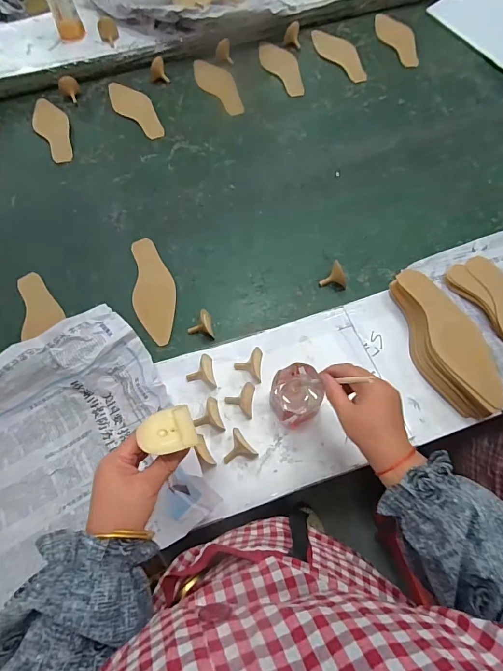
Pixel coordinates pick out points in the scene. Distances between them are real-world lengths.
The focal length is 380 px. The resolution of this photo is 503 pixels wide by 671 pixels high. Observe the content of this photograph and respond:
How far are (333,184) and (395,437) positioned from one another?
0.614 meters

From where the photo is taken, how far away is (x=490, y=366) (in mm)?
557

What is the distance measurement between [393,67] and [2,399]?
115.7 centimetres

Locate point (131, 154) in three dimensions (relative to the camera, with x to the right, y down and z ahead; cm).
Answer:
(-27.8, -41.8, 88.2)

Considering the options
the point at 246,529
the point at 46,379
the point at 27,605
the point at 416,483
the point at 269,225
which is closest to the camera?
the point at 27,605

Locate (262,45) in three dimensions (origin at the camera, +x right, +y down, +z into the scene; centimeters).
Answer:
(2.9, -78.1, 102.8)

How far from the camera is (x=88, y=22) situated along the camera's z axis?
1022 mm

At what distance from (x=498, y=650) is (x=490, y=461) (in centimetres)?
47.5

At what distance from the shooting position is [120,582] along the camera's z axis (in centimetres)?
31.7

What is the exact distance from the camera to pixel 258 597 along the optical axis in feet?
1.046

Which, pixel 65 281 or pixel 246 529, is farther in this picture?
pixel 65 281

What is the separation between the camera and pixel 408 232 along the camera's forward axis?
0.775 metres

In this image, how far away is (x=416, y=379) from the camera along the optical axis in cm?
59.2

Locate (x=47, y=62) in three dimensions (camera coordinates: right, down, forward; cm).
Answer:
(-51.3, -68.6, 95.8)

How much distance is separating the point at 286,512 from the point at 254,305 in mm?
795

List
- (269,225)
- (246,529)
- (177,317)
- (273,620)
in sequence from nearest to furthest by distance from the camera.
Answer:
(273,620) → (246,529) → (177,317) → (269,225)

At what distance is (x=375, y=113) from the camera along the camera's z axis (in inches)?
36.36

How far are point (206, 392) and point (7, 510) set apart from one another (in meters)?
0.315

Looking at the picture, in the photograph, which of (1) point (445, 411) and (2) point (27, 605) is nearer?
(2) point (27, 605)

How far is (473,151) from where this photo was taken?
2.821 feet

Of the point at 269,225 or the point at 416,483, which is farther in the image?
the point at 269,225

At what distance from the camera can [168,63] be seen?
1020mm

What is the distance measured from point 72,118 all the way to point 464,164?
36.71 inches
